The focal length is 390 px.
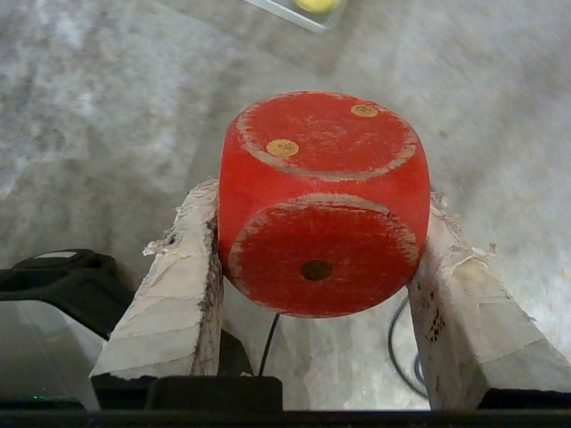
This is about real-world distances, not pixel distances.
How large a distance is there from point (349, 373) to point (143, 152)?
1.501ft

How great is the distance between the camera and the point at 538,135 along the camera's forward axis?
51.2 cm

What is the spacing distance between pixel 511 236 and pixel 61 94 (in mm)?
660

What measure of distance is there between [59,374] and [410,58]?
523 millimetres

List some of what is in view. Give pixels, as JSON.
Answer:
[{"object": "red die", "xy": [323, 202]}]

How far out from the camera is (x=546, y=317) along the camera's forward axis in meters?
0.57

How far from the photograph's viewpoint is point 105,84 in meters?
0.53

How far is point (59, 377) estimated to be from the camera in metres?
0.33

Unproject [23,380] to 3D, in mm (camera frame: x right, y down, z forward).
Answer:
(-229, 146, 329)

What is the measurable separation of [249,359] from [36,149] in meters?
0.44

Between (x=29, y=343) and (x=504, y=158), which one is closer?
(x=29, y=343)

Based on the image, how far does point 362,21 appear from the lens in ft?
1.62

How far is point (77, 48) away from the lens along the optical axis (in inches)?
20.38

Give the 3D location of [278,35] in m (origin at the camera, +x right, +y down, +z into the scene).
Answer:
(-0.009, -0.234, 0.504)

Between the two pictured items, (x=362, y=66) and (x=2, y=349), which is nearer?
(x=2, y=349)

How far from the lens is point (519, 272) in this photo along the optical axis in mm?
551

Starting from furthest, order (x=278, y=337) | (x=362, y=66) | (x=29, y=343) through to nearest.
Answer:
1. (x=278, y=337)
2. (x=362, y=66)
3. (x=29, y=343)

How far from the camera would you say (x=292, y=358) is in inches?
23.76
